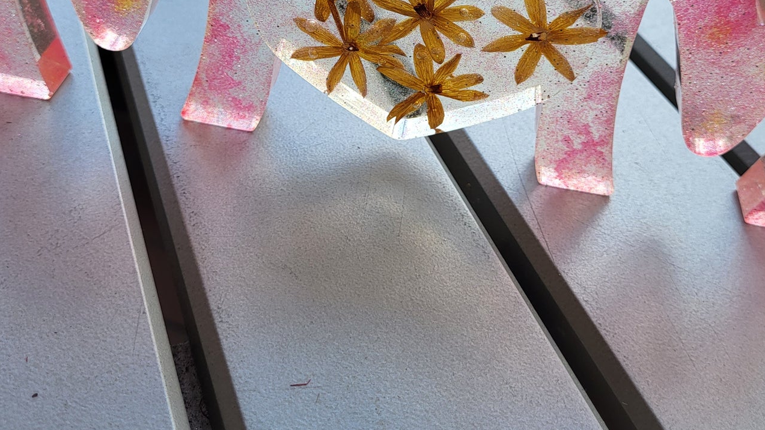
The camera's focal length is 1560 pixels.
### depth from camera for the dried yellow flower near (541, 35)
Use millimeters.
Close to 368 mm.

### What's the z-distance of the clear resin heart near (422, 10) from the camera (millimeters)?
366 mm.

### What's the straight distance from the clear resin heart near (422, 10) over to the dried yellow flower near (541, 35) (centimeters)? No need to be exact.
Roughly 3 cm.

